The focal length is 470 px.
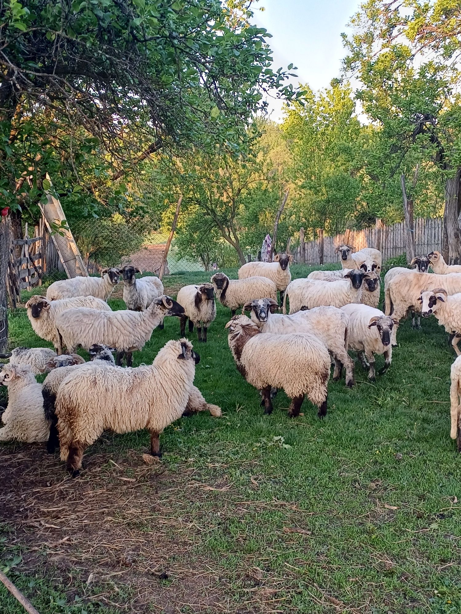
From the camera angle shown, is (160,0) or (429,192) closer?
(160,0)

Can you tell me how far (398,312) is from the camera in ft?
31.5

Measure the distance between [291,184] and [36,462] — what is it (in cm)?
2705

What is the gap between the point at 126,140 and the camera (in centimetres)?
496

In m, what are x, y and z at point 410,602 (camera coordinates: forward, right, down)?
(3.04, 1.15, 1.89)

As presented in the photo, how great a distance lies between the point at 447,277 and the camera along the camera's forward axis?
9297mm

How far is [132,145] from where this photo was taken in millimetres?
5000

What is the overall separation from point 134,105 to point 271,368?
3449mm

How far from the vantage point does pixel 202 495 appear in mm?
4387

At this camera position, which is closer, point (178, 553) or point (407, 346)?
point (178, 553)

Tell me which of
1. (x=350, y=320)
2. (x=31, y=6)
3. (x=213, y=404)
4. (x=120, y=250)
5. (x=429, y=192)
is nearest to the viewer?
(x=31, y=6)

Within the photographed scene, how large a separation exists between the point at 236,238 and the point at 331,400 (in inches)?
612

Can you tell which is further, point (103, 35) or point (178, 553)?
point (103, 35)

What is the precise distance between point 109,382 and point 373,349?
4308mm

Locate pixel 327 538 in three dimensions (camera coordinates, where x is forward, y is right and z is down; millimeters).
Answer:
(3686, 755, 1795)

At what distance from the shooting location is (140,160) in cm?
531

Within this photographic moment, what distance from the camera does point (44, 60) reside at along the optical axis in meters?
4.72

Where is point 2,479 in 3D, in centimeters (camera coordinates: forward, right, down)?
(468, -224, 170)

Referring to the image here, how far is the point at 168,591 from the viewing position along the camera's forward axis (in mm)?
3168

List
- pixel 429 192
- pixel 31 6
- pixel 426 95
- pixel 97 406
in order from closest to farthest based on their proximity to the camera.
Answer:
1. pixel 31 6
2. pixel 97 406
3. pixel 426 95
4. pixel 429 192

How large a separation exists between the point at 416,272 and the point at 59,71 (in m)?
7.49

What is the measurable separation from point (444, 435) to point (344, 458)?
1.31 metres

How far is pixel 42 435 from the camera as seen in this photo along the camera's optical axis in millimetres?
5355
